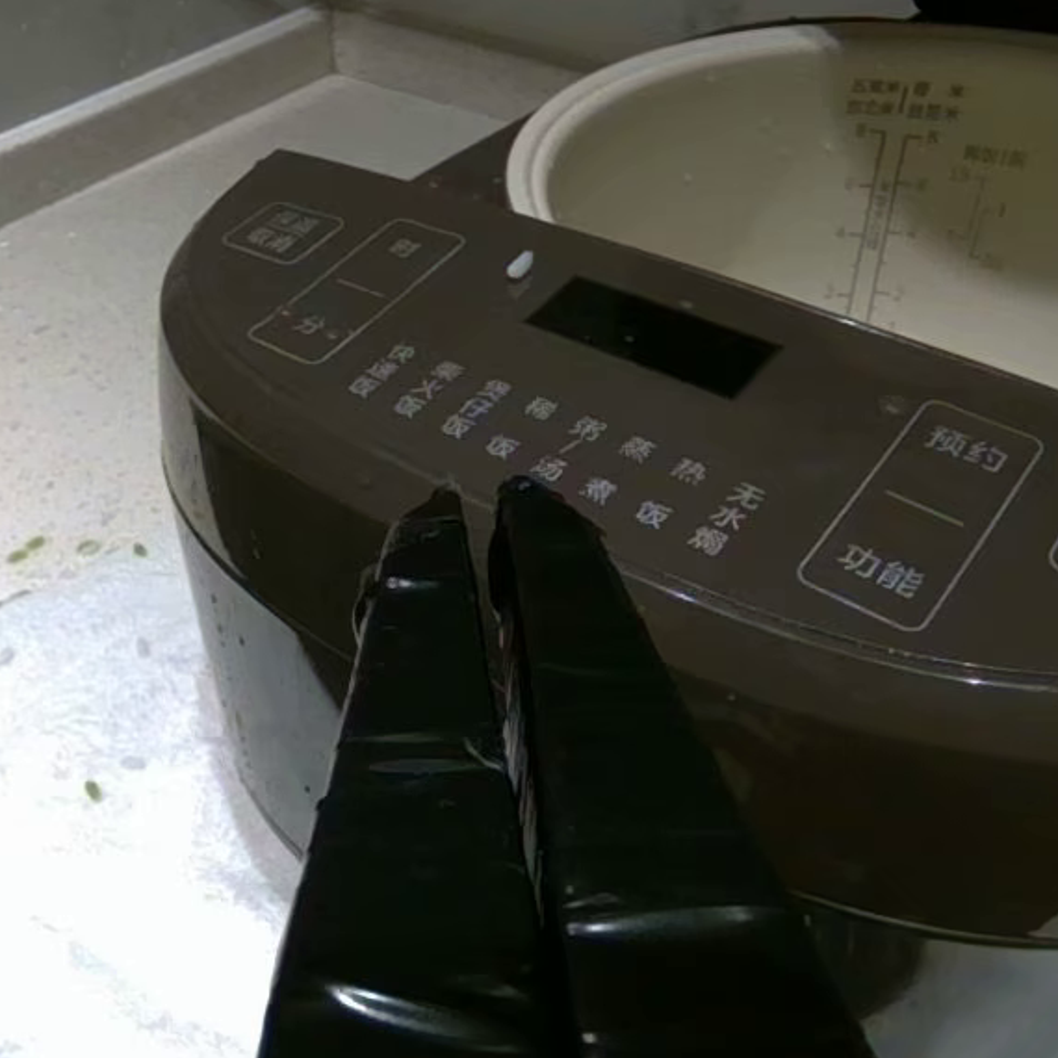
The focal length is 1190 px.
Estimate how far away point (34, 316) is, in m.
0.60
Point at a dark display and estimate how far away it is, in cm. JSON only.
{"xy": [650, 335], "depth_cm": 20.5}
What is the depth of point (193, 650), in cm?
41.7
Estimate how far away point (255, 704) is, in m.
0.25
